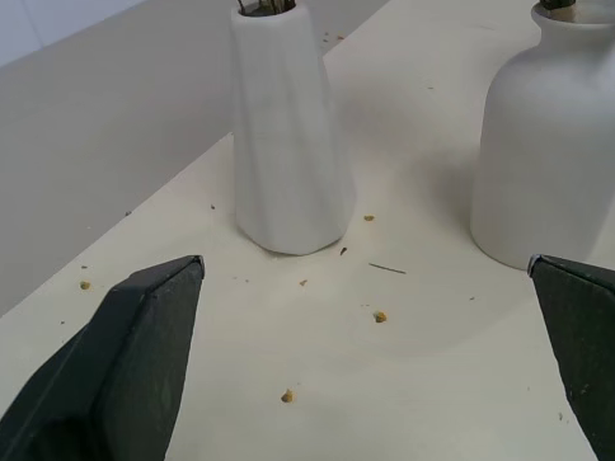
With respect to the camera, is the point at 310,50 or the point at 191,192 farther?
the point at 191,192

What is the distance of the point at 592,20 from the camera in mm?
229

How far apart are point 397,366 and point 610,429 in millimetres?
183

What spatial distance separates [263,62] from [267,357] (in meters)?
0.152

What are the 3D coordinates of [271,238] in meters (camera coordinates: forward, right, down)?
(0.317, -0.023, 0.005)

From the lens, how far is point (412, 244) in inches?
12.56

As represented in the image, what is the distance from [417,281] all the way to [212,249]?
13.3 cm

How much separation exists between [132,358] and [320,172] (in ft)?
0.760

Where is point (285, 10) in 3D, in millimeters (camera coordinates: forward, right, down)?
(253, -11, -111)

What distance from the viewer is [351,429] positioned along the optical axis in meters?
0.231

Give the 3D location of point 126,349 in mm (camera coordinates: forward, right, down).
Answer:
(67, -24, 16)

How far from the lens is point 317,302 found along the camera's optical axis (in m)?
0.290

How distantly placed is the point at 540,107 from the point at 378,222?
0.428 ft

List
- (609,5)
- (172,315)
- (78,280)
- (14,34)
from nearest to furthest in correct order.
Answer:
(172,315) → (609,5) → (78,280) → (14,34)

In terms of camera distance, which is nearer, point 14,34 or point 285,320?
point 285,320

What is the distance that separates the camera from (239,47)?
0.832ft

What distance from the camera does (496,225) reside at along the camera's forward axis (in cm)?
28.9

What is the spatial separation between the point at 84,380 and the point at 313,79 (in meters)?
0.224

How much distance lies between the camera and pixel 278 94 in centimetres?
25.9

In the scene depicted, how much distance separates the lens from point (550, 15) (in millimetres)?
234

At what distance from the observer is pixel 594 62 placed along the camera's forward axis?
22.6cm

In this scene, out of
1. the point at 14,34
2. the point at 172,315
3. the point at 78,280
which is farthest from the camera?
the point at 14,34
